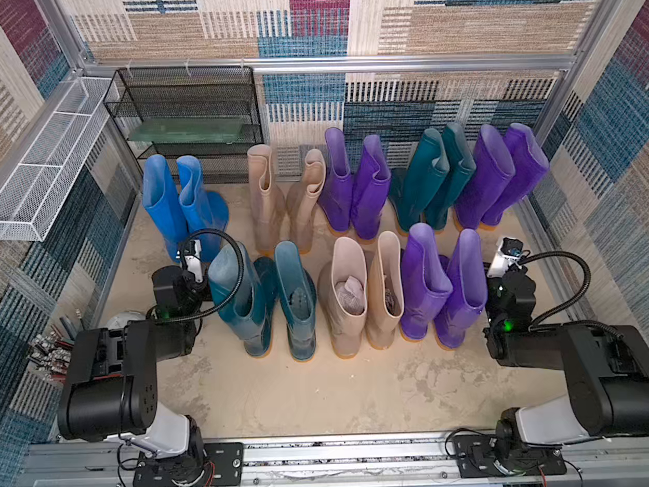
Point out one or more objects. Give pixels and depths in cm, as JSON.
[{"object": "tall purple boot lying", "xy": [530, 162], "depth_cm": 89.9}, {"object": "green tray on shelf", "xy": [153, 130], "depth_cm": 99.7}, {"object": "black wire mesh shelf", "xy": [212, 115], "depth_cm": 109.6}, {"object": "aluminium front rail", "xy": [399, 474], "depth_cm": 73.9}, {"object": "white wire mesh basket", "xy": [36, 189], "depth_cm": 74.2}]
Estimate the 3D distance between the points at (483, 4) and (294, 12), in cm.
42.0
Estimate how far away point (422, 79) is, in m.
1.02
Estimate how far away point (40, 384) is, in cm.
81.1
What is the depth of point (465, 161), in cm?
89.6
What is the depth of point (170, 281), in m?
0.73
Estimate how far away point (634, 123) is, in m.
0.81
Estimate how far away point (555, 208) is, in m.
1.09
